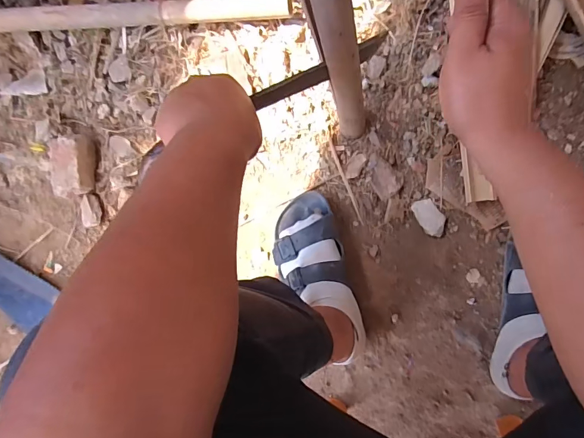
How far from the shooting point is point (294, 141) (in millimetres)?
674

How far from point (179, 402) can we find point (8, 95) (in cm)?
86.7

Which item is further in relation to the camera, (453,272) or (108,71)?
(108,71)

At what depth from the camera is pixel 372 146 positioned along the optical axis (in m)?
0.65

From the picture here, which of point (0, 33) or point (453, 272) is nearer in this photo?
point (453, 272)

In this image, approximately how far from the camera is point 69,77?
31.85 inches

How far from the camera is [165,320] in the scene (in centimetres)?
22.5

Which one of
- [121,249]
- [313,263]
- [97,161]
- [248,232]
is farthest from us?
[97,161]

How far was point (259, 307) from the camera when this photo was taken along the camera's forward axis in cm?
39.9

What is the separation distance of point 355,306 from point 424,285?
127 millimetres

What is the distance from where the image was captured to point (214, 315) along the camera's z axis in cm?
24.8

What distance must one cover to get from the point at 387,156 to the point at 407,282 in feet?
0.69

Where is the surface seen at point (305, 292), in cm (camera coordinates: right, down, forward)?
(2.2, 11.1, 60.3)

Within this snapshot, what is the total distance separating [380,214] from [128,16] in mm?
530

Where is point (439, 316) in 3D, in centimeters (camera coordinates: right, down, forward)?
(24.1, 15.8, 62.5)

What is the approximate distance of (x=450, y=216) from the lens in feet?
2.06

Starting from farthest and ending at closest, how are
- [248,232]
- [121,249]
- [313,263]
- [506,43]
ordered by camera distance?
[248,232] → [313,263] → [506,43] → [121,249]

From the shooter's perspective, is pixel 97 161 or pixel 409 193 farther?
pixel 97 161

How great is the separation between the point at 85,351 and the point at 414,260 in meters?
0.53

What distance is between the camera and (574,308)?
22.4 cm

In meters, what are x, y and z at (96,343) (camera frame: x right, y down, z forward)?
(-0.092, 0.060, 0.203)

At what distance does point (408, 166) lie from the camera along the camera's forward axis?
24.96 inches

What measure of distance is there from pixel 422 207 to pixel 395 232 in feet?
0.20
